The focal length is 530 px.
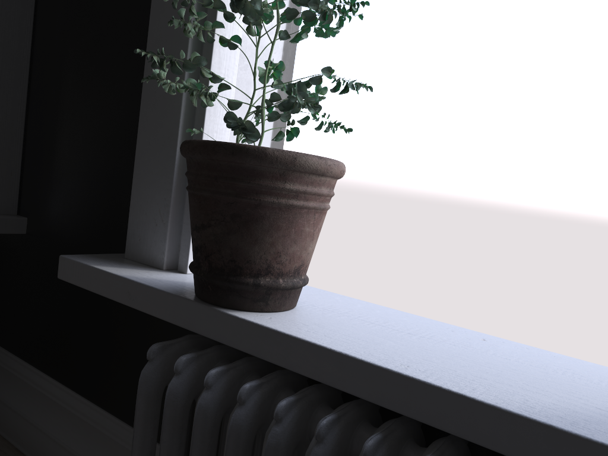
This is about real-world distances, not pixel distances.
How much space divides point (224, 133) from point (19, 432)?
155 cm

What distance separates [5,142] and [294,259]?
1.59 meters

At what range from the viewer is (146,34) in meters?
1.71

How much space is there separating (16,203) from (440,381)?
1.98m

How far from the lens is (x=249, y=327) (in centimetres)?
105

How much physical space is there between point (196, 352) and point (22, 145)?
5.07ft

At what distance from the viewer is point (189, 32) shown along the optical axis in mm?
1187

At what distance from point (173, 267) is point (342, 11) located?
0.82 meters

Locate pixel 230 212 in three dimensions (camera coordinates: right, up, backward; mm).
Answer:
(-149, 52, -1062)

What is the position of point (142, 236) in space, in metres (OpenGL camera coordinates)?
(-0.46, 0.01, -1.49)

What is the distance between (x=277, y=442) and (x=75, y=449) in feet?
4.40

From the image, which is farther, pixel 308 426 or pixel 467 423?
pixel 308 426

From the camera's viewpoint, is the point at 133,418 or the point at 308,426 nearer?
the point at 308,426

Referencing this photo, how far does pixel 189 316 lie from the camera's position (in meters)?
1.15

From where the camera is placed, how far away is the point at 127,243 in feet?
5.04

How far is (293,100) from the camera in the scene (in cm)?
101

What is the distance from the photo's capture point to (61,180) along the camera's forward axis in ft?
6.57

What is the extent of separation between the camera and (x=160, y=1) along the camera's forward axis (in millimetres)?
1453

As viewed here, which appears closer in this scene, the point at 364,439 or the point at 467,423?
the point at 467,423

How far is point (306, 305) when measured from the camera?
125 centimetres

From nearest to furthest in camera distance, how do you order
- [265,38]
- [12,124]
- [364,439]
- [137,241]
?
1. [364,439]
2. [137,241]
3. [265,38]
4. [12,124]

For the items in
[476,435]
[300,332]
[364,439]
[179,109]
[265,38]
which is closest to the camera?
[476,435]

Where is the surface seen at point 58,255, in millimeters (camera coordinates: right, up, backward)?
(-939, -63, -2014)
